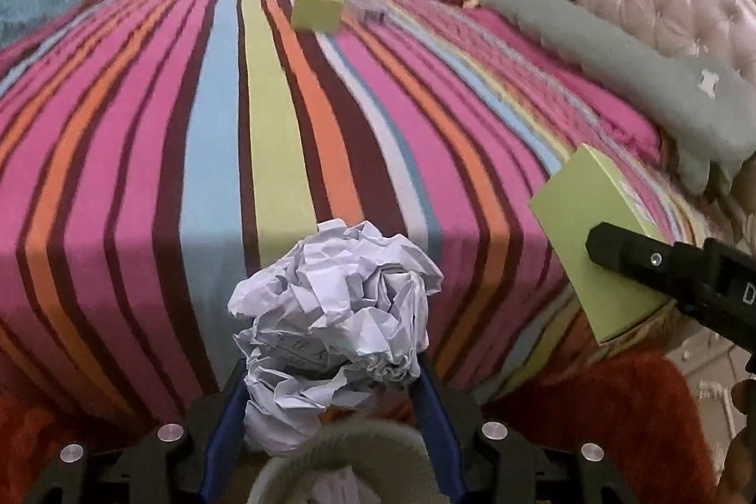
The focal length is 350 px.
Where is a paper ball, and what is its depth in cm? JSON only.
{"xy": [337, 323], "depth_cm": 8.3}
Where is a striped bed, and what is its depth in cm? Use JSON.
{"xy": [230, 152], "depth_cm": 18.5}
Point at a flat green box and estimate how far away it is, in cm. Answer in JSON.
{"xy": [582, 229], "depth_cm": 12.8}
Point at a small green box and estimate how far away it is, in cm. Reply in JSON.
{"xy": [316, 9], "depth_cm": 30.2}
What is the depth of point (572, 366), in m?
0.377
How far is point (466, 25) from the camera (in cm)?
59.4
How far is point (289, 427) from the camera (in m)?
0.095
